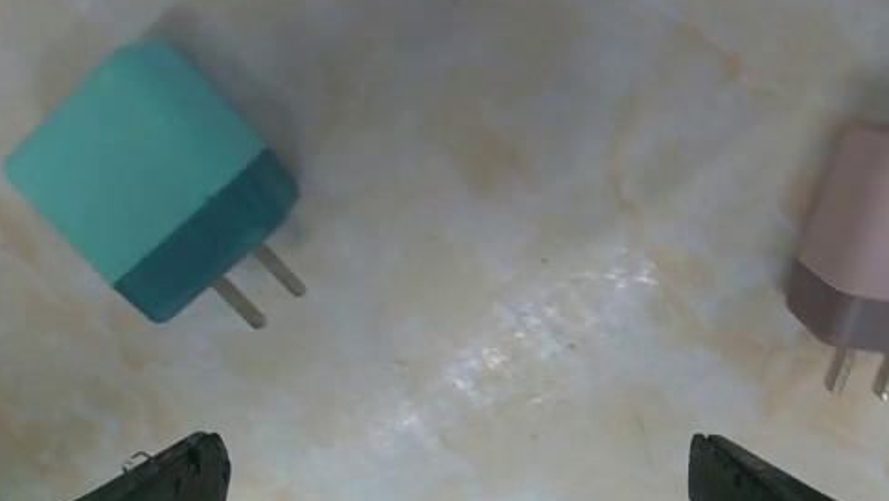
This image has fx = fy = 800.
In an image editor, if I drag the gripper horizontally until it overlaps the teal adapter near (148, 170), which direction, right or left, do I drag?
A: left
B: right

A

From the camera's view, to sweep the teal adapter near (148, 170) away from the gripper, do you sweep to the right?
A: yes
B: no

B

